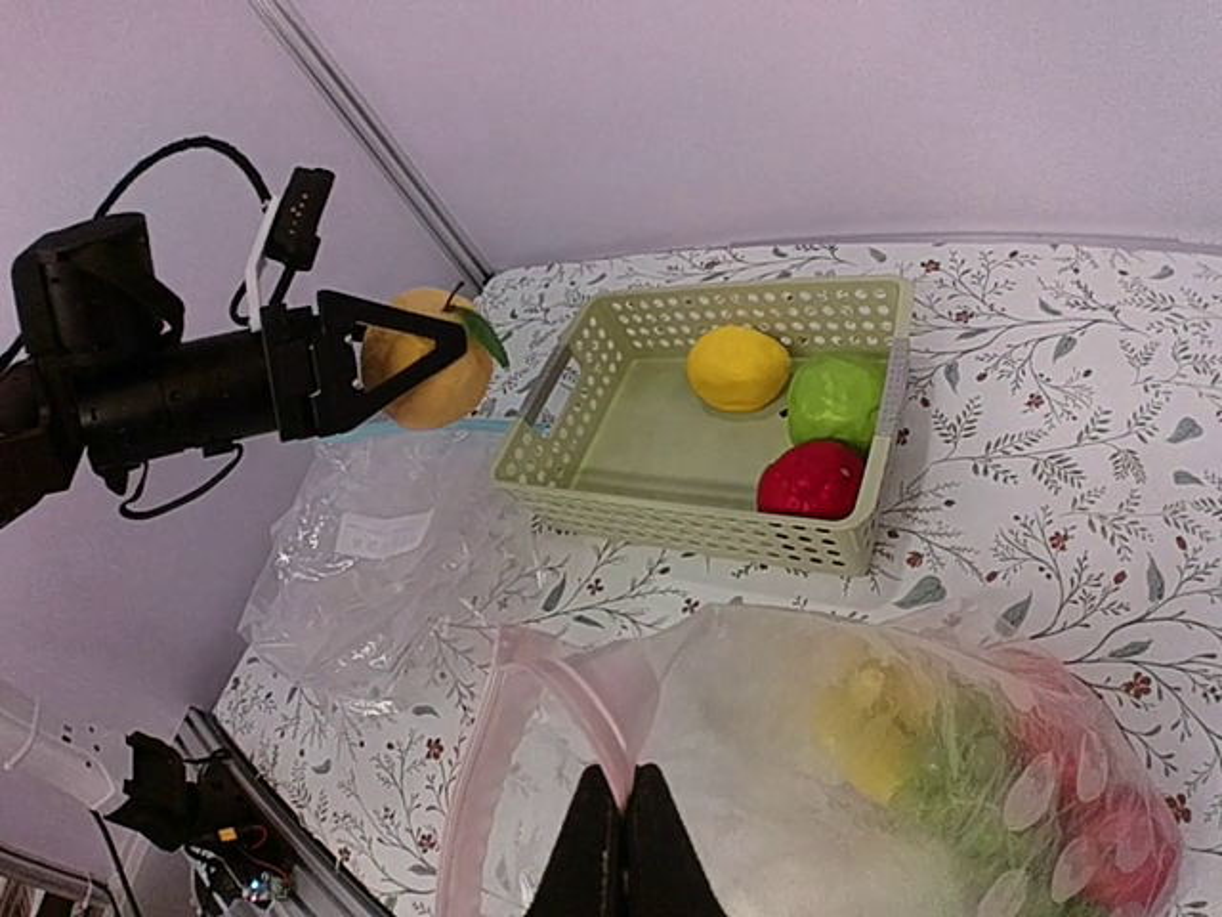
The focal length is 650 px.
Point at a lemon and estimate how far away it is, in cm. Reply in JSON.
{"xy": [736, 363], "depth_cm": 48.4}
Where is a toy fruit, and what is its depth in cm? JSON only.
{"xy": [812, 482], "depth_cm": 36.9}
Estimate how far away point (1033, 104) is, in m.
0.405
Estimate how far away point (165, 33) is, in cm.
52.1
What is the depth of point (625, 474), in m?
0.545
